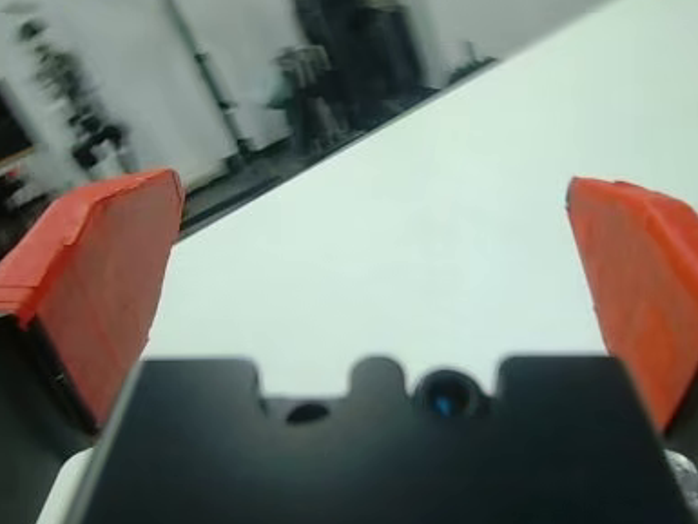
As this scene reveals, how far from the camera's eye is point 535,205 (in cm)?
41.7

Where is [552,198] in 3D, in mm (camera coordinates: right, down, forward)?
(159, -50, 418)

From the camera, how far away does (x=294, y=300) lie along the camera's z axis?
411 mm

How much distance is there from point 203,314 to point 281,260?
8.0 centimetres

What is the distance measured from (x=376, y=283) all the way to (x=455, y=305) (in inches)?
2.83

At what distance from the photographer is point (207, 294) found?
461mm

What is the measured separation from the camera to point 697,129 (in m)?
0.437

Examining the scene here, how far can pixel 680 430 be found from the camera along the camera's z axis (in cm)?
8.3

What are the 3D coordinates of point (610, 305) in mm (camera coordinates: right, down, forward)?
(50, 8, 103)

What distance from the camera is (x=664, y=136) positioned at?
446mm

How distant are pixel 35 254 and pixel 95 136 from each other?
212.0 centimetres

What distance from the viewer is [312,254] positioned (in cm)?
46.7

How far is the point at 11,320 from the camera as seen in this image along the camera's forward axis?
0.075 m

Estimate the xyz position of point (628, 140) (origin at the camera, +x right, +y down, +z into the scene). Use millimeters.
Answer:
(246, -107, 464)

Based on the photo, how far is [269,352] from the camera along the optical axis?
36.3 centimetres
